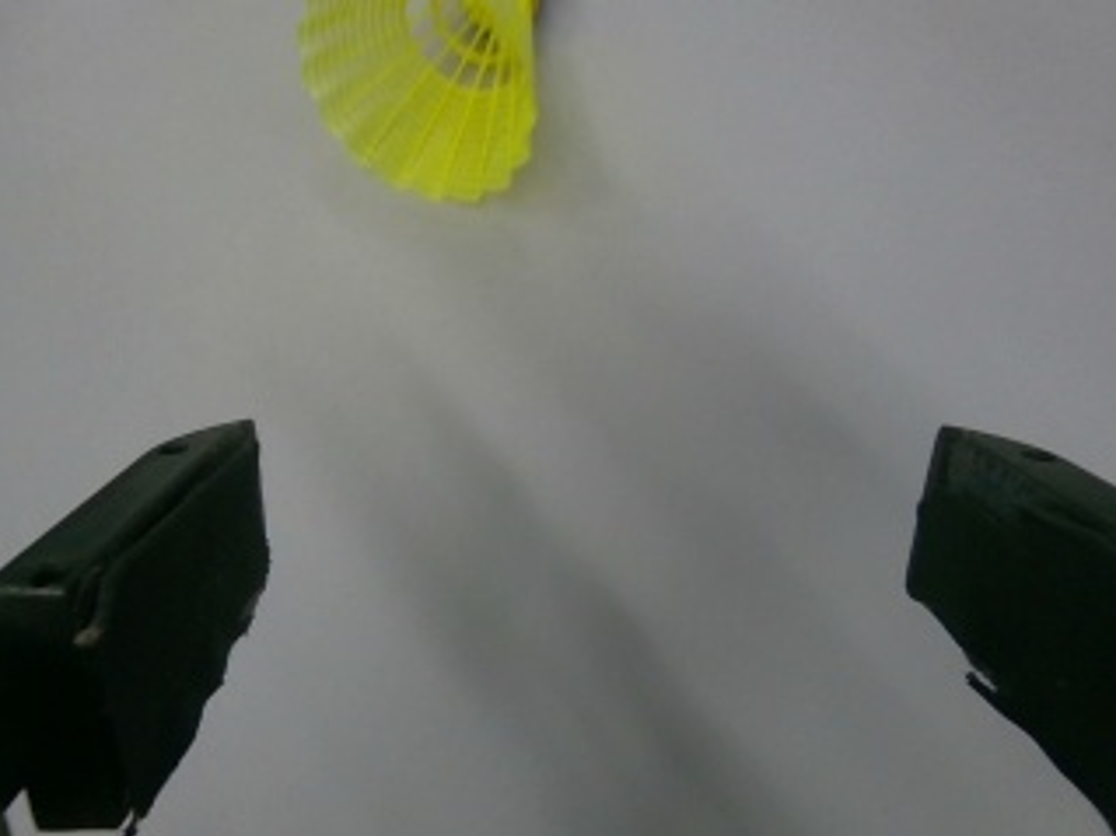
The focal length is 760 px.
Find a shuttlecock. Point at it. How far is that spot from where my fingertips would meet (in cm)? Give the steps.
Where the fingertips would meet: pixel (569, 463), depth ≈ 11.2 cm
Shuttlecock: pixel (432, 89), depth ≈ 21.6 cm
Ahead = object depth - fingertip depth = 21.6 - 11.2 = 10.4 cm
Right of the fingertips ≈ -3.1 cm
Down from the fingertips ≈ -10.1 cm
Distance = sqrt(ahead^2 + right^2 + down^2) = sqrt(10.4^2 + (-3.1)^2 + (-10.1)^2) = 14.8 cm
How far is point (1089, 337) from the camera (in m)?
0.195
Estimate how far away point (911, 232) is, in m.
0.206
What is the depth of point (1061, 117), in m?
0.215
